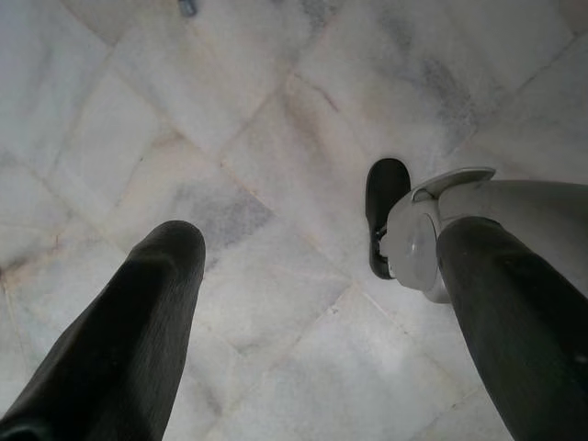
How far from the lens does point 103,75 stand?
2.106 feet

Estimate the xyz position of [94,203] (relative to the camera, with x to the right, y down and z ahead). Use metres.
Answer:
(-0.369, -0.029, 0.675)

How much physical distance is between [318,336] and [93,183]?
486 mm

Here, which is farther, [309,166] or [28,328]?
[28,328]

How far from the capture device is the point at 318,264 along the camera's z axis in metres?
0.624

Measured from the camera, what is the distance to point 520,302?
0.219 ft

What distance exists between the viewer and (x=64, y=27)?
0.642 m

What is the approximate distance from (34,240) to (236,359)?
1.469ft

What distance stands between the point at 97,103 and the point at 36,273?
35.1 cm

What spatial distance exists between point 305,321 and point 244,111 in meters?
0.367

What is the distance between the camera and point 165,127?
2.086 ft

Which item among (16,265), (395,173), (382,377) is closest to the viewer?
(395,173)

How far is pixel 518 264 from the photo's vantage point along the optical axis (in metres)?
0.073

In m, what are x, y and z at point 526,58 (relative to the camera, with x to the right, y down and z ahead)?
(0.336, -0.236, 0.540)

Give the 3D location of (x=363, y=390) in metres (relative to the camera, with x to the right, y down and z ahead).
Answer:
(0.115, 0.295, 0.640)

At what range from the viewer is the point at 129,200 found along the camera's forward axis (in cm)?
66.4

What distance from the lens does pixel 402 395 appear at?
2.069 ft

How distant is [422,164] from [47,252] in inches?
27.45

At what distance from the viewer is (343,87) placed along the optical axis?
0.585 meters

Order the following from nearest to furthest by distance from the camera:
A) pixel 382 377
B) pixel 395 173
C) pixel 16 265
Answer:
pixel 395 173
pixel 382 377
pixel 16 265

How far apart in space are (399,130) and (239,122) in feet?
0.846

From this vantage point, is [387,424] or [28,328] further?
[28,328]

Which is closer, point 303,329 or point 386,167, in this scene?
point 386,167
